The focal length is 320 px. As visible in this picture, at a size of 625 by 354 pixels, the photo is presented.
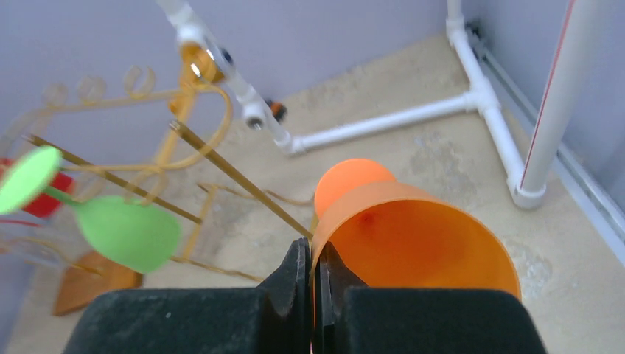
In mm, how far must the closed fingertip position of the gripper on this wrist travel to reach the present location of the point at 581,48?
240

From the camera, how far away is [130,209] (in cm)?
36.9

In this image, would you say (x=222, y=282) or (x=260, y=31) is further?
(x=260, y=31)

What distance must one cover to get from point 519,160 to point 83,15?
2.467ft

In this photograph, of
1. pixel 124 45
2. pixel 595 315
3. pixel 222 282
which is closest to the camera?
pixel 595 315

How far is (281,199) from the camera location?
60.2 centimetres

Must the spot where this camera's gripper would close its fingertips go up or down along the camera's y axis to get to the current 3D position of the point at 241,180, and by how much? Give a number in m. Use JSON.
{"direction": "up", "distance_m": 0.027}

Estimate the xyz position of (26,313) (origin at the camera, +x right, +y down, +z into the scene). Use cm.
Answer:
(-64.9, 29.3, 70.4)

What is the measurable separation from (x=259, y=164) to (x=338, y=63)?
281 millimetres

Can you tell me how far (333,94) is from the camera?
0.692 meters

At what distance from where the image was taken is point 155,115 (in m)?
0.741

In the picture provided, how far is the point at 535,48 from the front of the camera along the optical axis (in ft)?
1.576

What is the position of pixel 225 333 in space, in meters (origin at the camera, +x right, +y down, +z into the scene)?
(-0.009, 0.015, 0.031)

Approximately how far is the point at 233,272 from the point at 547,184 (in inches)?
20.14

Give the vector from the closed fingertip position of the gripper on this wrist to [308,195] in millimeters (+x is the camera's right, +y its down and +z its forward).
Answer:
(-16, -1, 439)

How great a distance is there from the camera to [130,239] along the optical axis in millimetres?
367

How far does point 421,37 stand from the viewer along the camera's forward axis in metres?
0.678

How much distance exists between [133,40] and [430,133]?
22.66 inches

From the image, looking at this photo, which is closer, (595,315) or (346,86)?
(595,315)

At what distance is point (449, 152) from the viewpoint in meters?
0.526

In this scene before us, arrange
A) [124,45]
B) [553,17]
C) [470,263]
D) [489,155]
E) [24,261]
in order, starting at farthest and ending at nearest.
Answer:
[24,261]
[124,45]
[489,155]
[553,17]
[470,263]

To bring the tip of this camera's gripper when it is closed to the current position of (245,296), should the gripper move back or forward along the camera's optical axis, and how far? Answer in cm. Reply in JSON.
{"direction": "back", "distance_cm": 11.4}

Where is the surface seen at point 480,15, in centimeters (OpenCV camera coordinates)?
(32.4, -33.3, 63.4)

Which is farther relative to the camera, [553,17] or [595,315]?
[553,17]

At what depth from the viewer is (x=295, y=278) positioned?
91 millimetres

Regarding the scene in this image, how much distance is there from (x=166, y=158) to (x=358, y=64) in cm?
55.6

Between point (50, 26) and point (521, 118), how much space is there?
828 mm
